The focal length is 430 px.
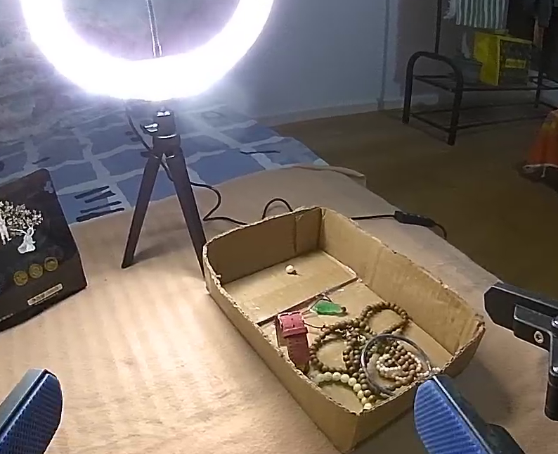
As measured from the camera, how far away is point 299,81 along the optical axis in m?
2.029

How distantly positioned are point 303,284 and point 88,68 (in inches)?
13.07

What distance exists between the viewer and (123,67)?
0.409 metres

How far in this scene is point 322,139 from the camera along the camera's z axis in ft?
6.282

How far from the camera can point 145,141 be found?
3.190 ft

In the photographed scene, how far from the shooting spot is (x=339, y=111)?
2.214 meters

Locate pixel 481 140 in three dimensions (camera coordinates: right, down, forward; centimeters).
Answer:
(100.7, -43.3, 195.0)

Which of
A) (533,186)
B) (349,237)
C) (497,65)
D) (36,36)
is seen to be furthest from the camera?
(497,65)

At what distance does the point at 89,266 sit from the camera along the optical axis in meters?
0.530

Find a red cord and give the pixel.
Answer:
(329, 308)

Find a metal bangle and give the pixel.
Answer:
(386,364)

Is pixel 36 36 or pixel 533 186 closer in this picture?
pixel 36 36

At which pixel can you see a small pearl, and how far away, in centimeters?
(289, 270), 51.4 centimeters

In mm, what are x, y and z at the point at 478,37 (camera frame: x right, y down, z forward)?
(1068, -1000, 1963)

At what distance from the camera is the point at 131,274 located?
1.694 ft

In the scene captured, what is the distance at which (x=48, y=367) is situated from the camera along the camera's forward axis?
379 mm

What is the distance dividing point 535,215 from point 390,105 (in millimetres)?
1207

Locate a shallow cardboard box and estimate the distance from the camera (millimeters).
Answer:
(414, 272), 434 millimeters

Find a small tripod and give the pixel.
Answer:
[180, 199]

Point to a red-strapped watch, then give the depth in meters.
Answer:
(293,331), 0.357 meters

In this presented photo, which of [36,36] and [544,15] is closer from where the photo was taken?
[36,36]

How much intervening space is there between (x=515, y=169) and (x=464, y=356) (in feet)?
5.323

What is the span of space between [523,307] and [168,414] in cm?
30.4
